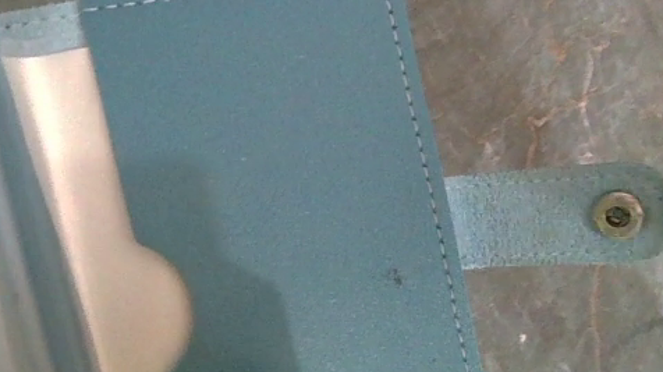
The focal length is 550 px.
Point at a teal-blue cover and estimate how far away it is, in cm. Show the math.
Location: (277, 158)
Endpoints: (175, 263), (447, 205)
Size in pixels = sqrt((447 - 175)**2 + (263 - 205)**2) = 278 px
Physical size ~ 5.3 cm
Distance = focal length * physical size / size in pixels = 550 * 5.3 / 278 = 10.5 cm
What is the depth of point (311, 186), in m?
0.100
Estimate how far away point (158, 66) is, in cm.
9.4
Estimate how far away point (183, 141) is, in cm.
9.5
